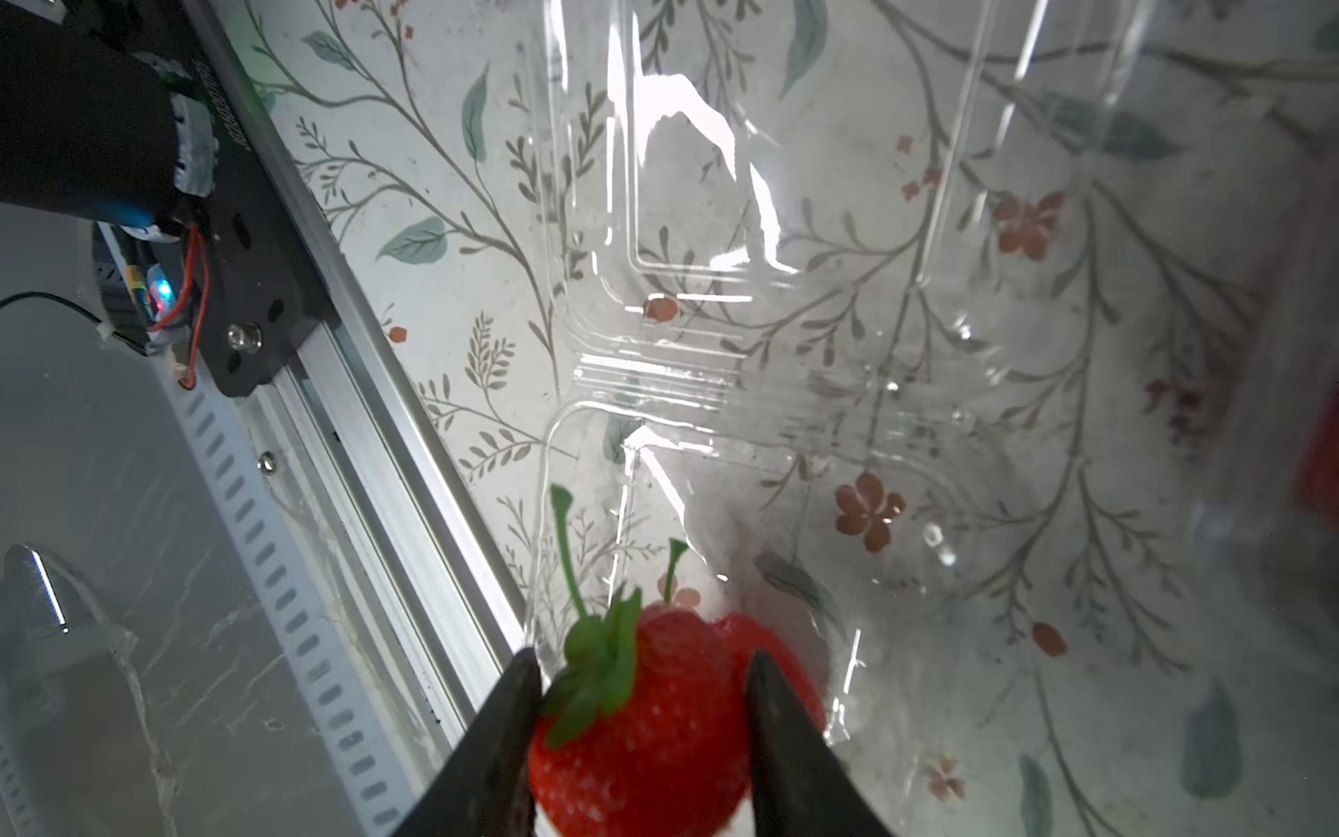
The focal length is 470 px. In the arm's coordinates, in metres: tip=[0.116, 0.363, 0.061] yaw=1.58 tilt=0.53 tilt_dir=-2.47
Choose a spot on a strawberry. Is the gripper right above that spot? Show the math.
Strawberry: pixel (651, 732)
Going straight down, the gripper lands at: (652, 678)
Error right in the picture ≈ 0.006 m
Error up in the picture ≈ 0.003 m
Picture right, in the arm's axes = (cos(yaw), sin(yaw)) = (cos(1.58), sin(1.58)) = (-0.009, 1.000)
Picture up, in the arm's axes = (-sin(yaw), cos(yaw)) = (-1.000, -0.009)
Move = error right × picture right + error up × picture up = 0.006 × (-0.009, 1.000) + 0.003 × (-1.000, -0.009) = (-0.003, 0.006) m
New position = tip + move = (0.116, 0.363) + (-0.003, 0.006) = (0.113, 0.369) m
Length of the move = √((-0.003)² + 0.006²) = 0.007 m
Lined up (within 0.02 m)? 0.007 < 0.02, so yes
